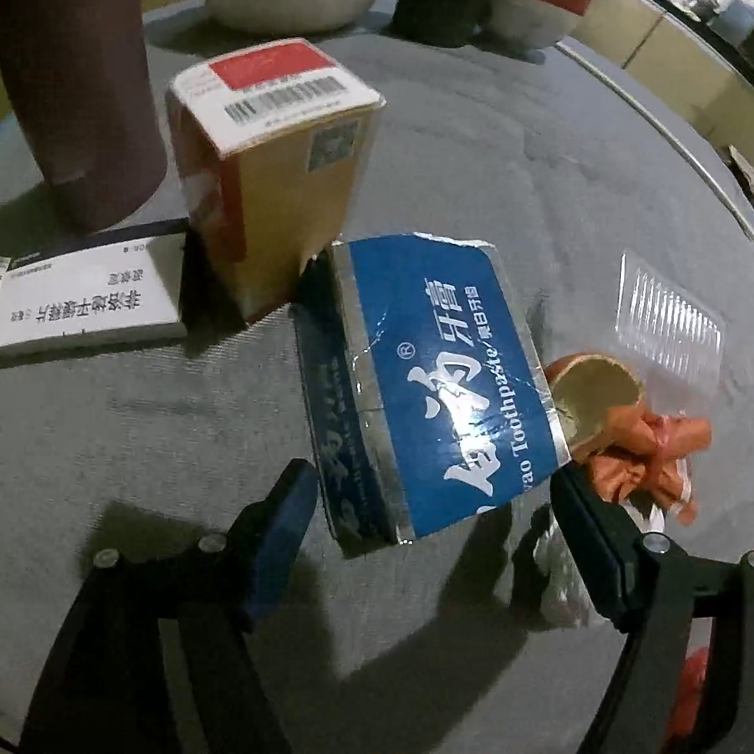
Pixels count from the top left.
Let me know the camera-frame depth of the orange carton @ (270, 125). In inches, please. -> 2.8 in
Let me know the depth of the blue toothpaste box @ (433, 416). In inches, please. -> 4.0 in
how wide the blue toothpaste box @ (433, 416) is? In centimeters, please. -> 7.6 cm
